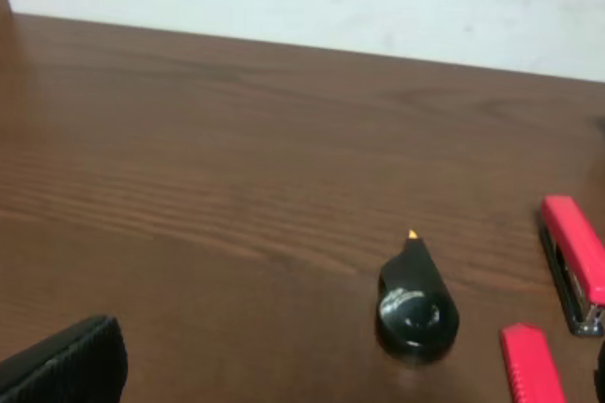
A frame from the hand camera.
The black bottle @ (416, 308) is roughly 42 millimeters across.
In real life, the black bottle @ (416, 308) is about 61 millimeters long.
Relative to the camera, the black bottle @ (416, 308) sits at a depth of 279 millimeters.
